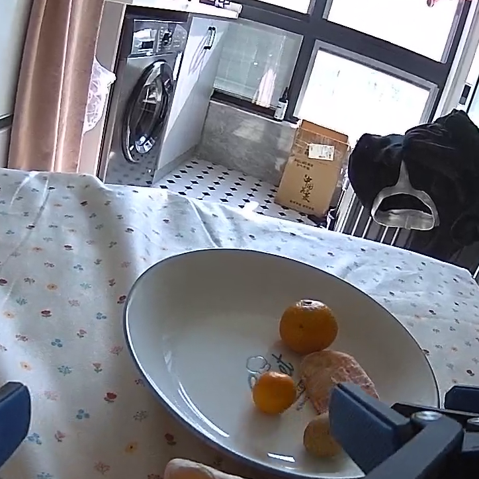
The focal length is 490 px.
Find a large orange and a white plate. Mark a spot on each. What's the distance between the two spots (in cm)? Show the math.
Large orange: at (306, 326), depth: about 32.8 cm
White plate: at (204, 311), depth: about 34.0 cm
Gap across the image: about 7.1 cm
Depth gap = 34.0 - 32.8 = 1.2 cm
Distance = sqrt(gap across the image^2 + depth gap^2) = sqrt(7.1^2 + 1.2^2) = 7.2 cm
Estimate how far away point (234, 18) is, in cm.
255.2
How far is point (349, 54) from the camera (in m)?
2.48
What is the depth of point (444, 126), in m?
1.17
